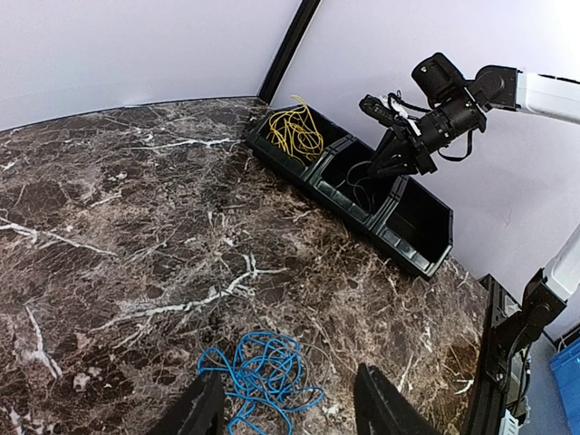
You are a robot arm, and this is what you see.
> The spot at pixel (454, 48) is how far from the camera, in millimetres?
506 millimetres
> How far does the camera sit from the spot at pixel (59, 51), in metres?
0.332 metres
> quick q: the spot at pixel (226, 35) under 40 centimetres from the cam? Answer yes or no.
no
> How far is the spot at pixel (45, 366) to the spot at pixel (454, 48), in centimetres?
78.8 centimetres
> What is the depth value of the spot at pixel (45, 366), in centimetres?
17.7 centimetres
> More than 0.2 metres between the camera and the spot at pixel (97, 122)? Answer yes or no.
yes
